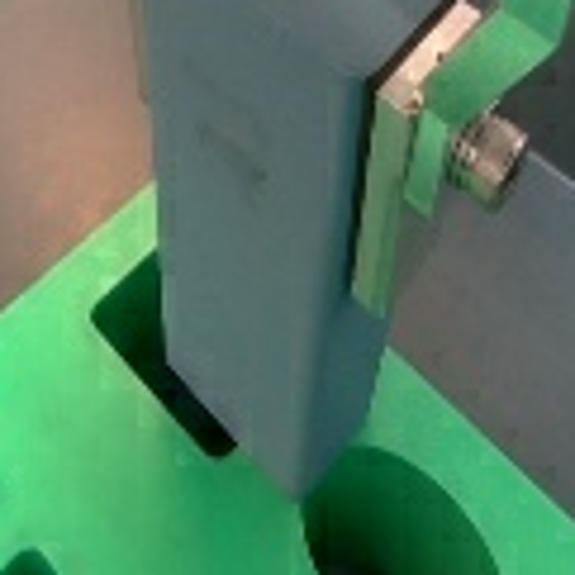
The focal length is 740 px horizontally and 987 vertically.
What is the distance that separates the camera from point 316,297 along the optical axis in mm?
138

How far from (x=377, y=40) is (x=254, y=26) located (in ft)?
0.063

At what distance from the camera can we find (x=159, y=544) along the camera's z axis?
0.176m

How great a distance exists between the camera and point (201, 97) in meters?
0.132

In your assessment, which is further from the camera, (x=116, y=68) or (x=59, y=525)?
(x=116, y=68)

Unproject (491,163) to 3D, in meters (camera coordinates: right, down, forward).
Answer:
(0.029, -0.013, 0.108)

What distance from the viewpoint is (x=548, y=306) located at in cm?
29.8

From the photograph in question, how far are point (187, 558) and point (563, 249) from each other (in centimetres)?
20.4

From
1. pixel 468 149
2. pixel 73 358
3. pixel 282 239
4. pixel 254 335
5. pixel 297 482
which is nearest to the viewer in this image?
pixel 468 149

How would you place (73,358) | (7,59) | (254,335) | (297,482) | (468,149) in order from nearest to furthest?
(468,149) → (254,335) → (297,482) → (73,358) → (7,59)

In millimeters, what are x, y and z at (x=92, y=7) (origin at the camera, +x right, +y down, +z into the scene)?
(-96, -104, 362)

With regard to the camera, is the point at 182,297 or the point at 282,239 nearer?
the point at 282,239

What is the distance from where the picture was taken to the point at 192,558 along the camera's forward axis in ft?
0.576

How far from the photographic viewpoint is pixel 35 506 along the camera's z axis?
0.177 m

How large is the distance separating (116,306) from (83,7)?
0.186 metres

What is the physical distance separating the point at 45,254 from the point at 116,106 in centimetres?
7.1

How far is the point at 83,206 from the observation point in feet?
0.969

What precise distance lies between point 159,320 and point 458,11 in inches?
5.94

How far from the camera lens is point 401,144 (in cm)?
10.9

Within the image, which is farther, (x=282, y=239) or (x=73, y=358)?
(x=73, y=358)

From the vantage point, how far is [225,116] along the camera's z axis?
0.130 metres

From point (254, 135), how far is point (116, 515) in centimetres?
8.8

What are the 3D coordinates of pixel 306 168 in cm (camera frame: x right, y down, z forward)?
(0.3, -1.4, 12.2)
